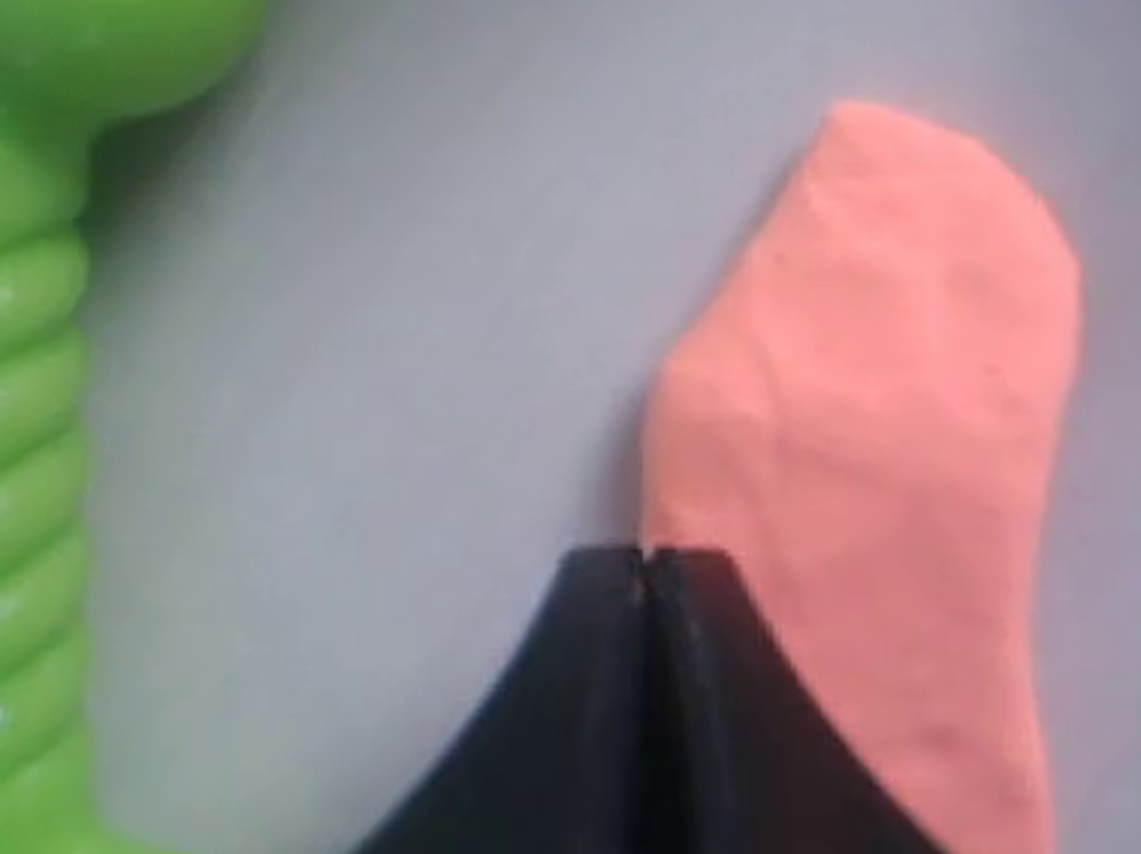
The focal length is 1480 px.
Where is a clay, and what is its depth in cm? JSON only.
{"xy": [855, 408], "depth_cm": 13.0}
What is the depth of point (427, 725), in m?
0.153
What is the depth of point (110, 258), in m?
0.154
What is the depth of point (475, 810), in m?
0.078
